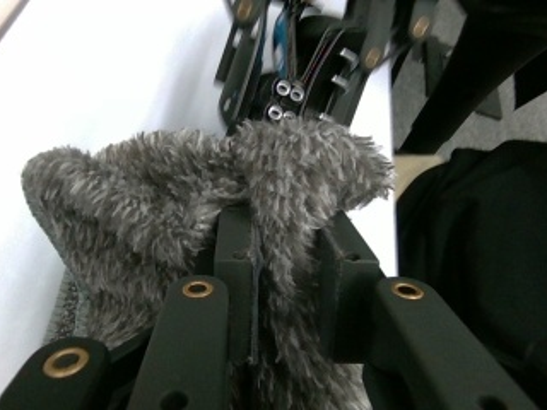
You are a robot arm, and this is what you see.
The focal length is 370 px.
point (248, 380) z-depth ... 8cm
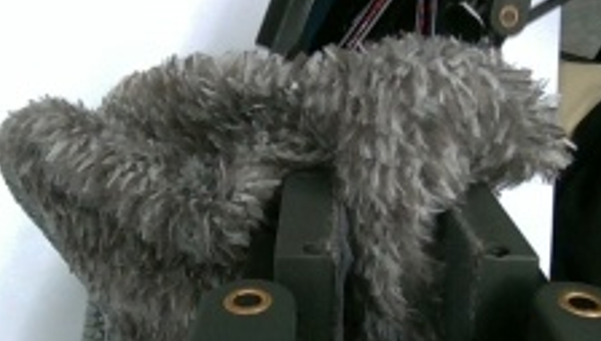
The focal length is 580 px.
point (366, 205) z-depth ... 8cm
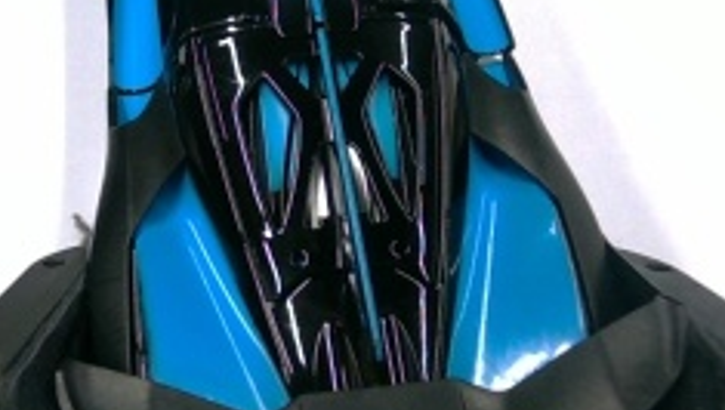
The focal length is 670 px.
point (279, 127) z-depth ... 8cm
